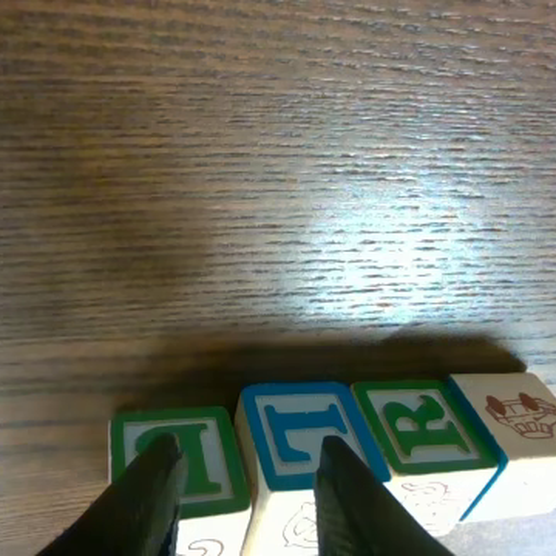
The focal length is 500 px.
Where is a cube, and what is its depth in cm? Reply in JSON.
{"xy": [539, 440], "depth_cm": 12.4}
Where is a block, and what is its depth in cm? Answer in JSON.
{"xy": [440, 457], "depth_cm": 11.7}
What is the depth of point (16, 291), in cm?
9.7
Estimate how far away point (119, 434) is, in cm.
11.4
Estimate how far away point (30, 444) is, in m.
0.123
